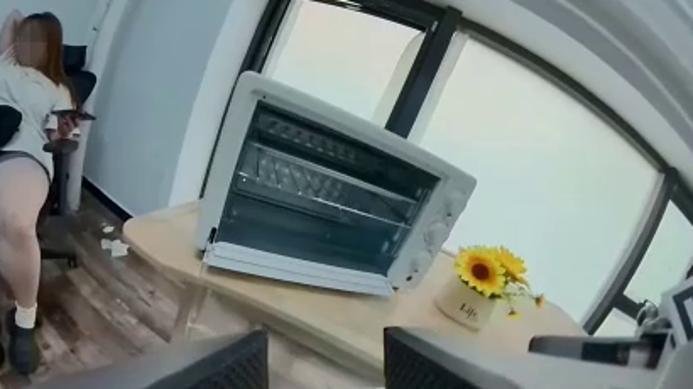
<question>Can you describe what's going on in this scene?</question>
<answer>A light-colored countertop oven sits on a pale wooden table in front of large, bright windows, with a small pot of yellow flowers beside it. On the left, a person in a white top sits in a chair holding a dark object, and some white scraps lie on the wood-look floor. The view is tilted, with two dark gripper fingers at the bottom edge.</answer>
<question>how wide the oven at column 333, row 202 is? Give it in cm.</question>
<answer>~25.5 cm</answer>
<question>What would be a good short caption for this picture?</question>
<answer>Countertop oven and sunflowers by the window</answer>
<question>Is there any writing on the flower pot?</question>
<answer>Yes, the pot has dark lettering that appears to read "Life".</answer>
